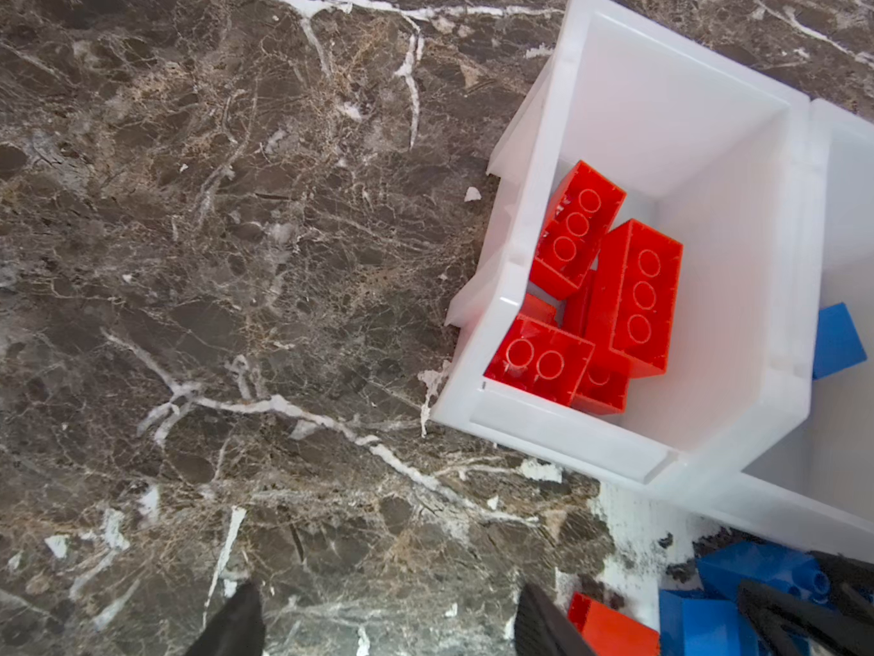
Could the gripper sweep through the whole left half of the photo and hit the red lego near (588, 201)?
no
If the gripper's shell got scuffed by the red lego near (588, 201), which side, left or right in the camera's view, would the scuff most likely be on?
right
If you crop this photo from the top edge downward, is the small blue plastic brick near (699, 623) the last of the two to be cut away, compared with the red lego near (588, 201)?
yes
